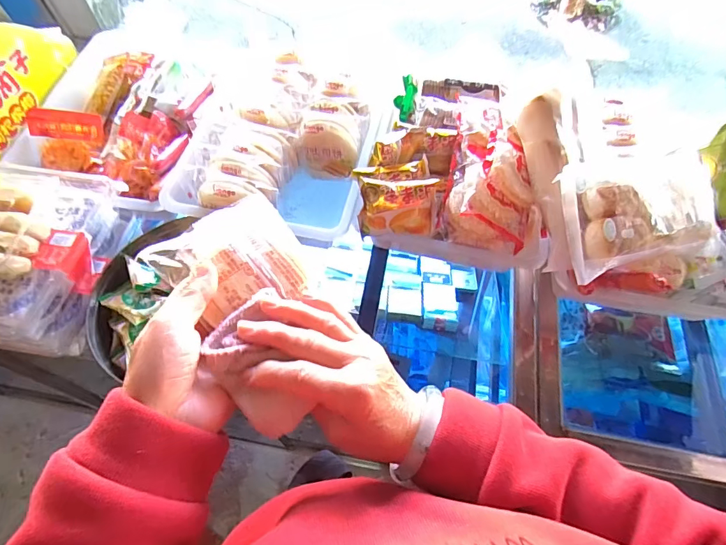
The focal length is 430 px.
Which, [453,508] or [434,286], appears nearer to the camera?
[453,508]

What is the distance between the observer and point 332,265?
2.511ft

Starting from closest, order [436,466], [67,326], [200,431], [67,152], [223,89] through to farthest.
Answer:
[200,431] < [436,466] < [67,326] < [67,152] < [223,89]

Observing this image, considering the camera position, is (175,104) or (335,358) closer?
(335,358)

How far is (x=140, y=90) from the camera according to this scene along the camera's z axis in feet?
2.175

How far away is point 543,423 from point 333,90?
525 mm

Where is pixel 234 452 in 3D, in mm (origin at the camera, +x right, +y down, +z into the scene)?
(-357, 498, 1186)

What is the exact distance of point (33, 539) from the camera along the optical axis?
0.205 meters

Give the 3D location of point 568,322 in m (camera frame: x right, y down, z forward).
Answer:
(0.344, 0.084, 0.717)

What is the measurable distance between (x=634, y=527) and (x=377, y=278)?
1.285 ft

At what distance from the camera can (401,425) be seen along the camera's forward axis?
0.282 metres

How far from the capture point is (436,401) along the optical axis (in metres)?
0.308

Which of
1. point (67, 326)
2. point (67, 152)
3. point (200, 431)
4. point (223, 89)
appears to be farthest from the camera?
point (223, 89)

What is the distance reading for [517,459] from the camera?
27.4 cm

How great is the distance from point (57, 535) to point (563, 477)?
0.280 m

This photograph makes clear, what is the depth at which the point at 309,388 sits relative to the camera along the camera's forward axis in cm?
26.1

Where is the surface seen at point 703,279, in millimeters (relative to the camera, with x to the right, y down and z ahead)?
(415, 8, 522)

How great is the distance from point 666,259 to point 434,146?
0.309 m

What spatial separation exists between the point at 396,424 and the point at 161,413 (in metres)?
0.142

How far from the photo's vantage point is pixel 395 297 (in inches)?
28.40

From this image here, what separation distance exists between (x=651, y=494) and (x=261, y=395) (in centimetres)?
25.3

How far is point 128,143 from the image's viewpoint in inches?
23.27
